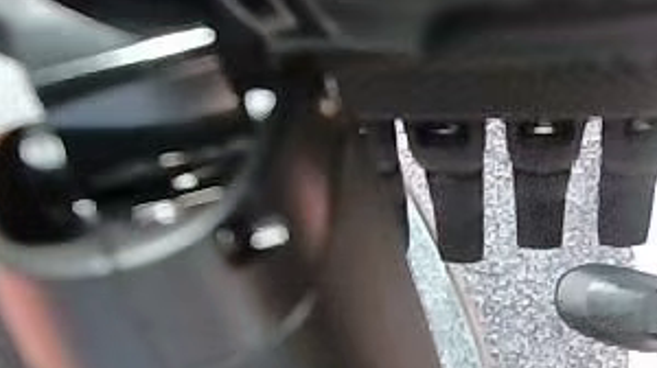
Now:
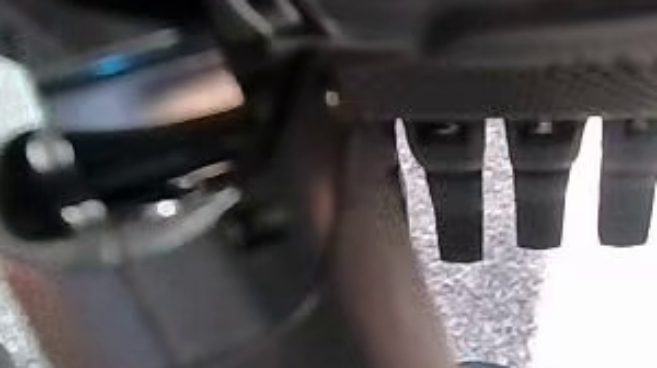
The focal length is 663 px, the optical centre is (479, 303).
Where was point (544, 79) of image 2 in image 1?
on the gripper
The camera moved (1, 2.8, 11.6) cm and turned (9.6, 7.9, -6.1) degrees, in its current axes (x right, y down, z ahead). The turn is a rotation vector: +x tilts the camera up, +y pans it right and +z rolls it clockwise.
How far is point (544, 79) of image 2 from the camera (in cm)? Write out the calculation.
In image 1: it moves with the camera, so can't triangulate
Estimated depth ≈ 6.8 cm
